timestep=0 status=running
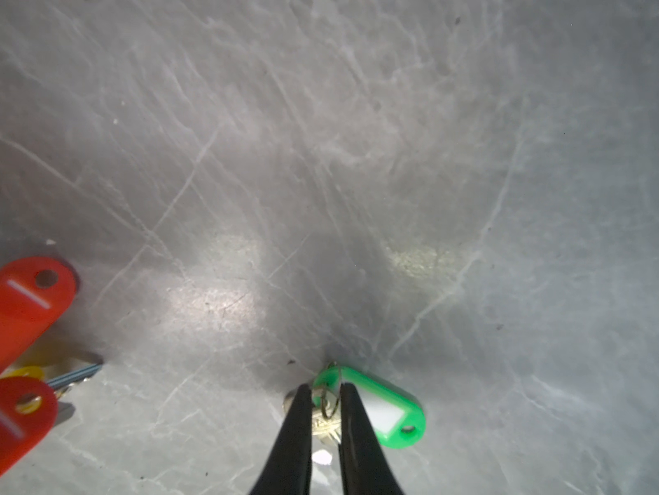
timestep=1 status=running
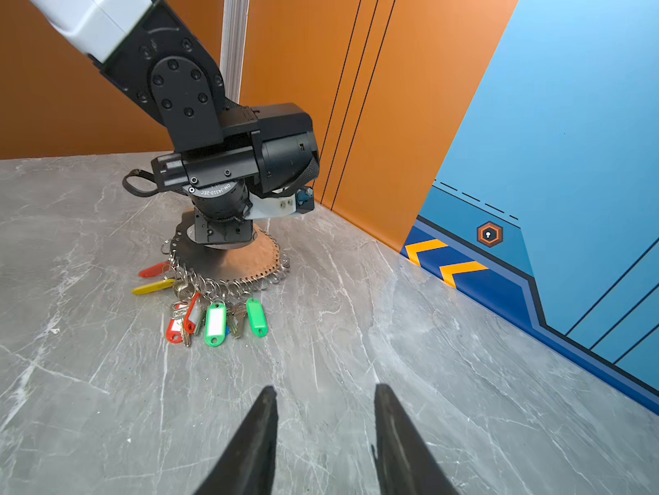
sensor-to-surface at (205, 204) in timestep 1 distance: 26 cm
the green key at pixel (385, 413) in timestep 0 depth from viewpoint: 11 cm
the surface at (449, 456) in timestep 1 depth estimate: 29 cm
